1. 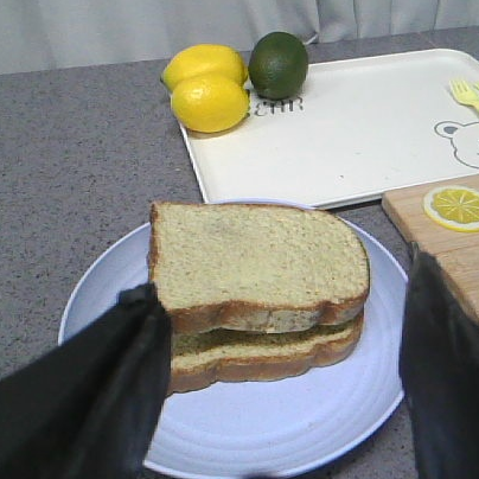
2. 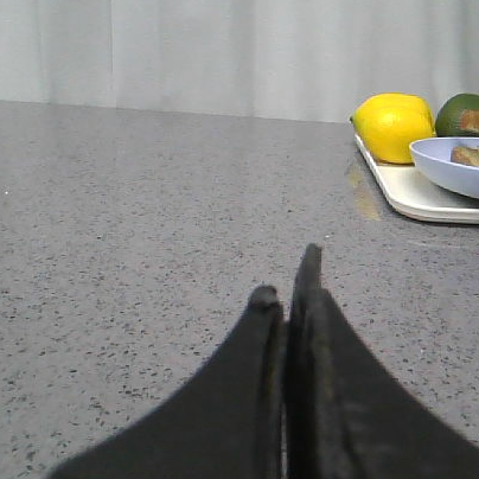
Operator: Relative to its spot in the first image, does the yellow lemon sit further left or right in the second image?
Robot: Right.
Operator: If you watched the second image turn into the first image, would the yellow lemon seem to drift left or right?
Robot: Left.
